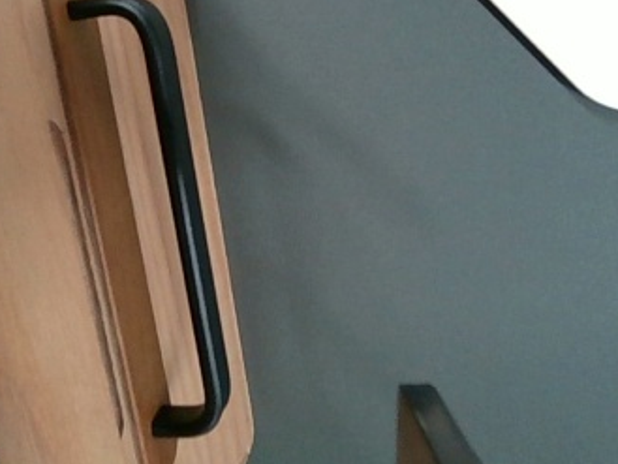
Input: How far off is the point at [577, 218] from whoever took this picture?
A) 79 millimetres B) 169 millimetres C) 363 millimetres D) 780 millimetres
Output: C
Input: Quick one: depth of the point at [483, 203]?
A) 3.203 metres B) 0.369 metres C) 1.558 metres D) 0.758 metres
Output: B
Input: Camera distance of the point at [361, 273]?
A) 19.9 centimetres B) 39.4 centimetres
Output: B
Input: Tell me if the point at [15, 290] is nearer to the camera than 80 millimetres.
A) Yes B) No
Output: B
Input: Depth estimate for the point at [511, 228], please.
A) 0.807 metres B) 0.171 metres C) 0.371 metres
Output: C
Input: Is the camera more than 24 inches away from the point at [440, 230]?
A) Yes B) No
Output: B
